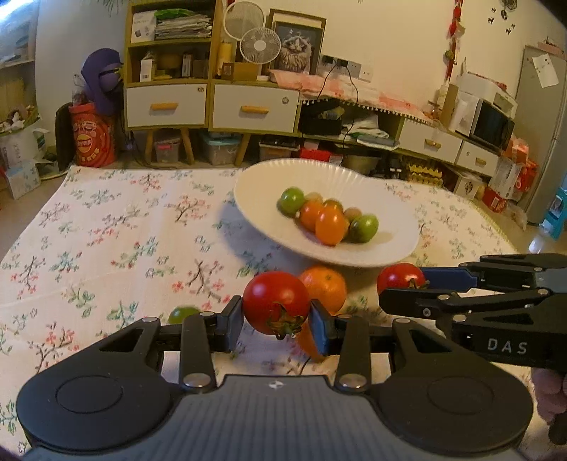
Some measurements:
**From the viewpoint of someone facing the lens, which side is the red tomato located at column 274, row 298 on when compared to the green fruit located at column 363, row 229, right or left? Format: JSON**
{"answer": "right"}

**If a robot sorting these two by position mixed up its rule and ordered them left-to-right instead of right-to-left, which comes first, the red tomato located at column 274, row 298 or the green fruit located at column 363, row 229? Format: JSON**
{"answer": "the red tomato"}

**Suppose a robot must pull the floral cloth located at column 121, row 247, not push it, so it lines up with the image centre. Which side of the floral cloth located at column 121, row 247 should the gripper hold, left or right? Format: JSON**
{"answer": "right"}

